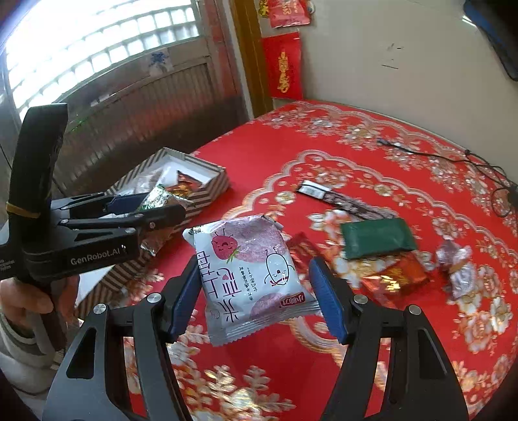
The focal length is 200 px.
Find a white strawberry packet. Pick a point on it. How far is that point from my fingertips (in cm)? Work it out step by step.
Where the fingertips would meet: pixel (258, 267), depth ≈ 12.9 cm
White strawberry packet: pixel (252, 288), depth ≈ 9.8 cm
Ahead = object depth − fingertip depth = 9.8 − 12.9 = -3.1 cm
Right of the fingertips ≈ -0.3 cm
Down from the fingertips ≈ 0.3 cm
Straight-line distance = √(ahead² + right² + down²) = √((-3.1)² + (-0.3)² + 0.3²) = 3.1 cm
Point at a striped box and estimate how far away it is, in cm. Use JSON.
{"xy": [121, 274], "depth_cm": 21.3}
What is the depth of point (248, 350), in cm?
15.5
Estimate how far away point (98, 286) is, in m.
0.19
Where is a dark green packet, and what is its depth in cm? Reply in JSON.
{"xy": [378, 237], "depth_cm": 20.0}
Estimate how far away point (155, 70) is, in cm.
41.3
